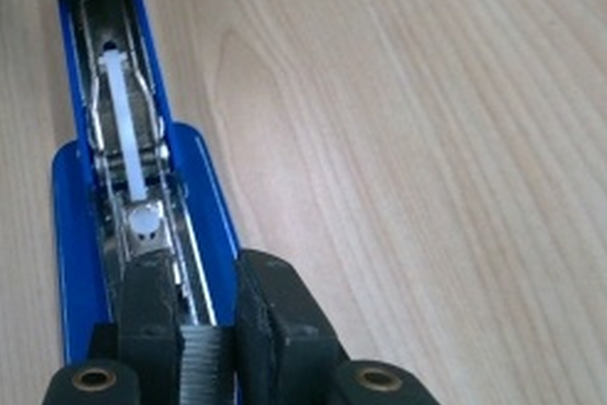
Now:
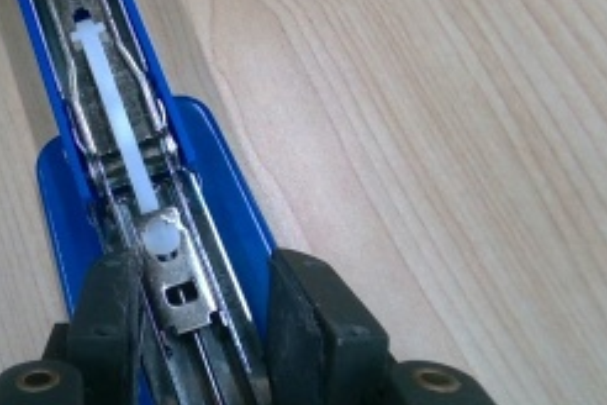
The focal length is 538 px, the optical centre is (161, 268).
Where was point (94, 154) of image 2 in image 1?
[101, 151]
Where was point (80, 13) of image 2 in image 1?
[108, 44]
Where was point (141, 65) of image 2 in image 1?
[151, 89]
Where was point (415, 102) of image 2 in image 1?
[378, 158]
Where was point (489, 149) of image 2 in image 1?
[434, 205]
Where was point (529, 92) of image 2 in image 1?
[473, 164]
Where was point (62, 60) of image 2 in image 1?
[88, 77]
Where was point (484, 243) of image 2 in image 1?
[419, 280]
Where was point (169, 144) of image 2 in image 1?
[162, 151]
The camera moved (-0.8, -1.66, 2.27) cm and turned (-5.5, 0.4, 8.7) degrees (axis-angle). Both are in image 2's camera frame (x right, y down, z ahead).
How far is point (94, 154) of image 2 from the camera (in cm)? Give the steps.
Match in image 1: (101, 151)
Lens distortion: small
With the camera's turn undone = (101, 151) rotated by (5.5, -0.4, -8.7) degrees = (74, 107)
Shift in y = 107 − 154 = -47 px
Pixels from centre = 107 − 268 = -161 px
Depth = (focal length × move down − pixels from centre × move ahead) / shift = (538 × (-1.66) − (-161) × 2.27) / (-47) = (-893.08 − (-365.47)) / (-47) = -527.61 / (-47) = 11.2 cm
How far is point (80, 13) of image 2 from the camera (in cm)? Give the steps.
Match in image 1: (108, 44)
Lens distortion: small
With the camera's turn undone = (108, 44) rotated by (5.5, -0.4, -8.7) degrees = (63, -8)
Shift in y = -8 − 13 = -21 px
Pixels from centre = -8 − 268 = -276 px
Depth = (focal length × move down − pixels from centre × move ahead) / shift = (538 × (-1.66) − (-276) × 2.27) / (-21) = (-893.08 − (-626.52)) / (-21) = -266.56 / (-21) = 12.7 cm
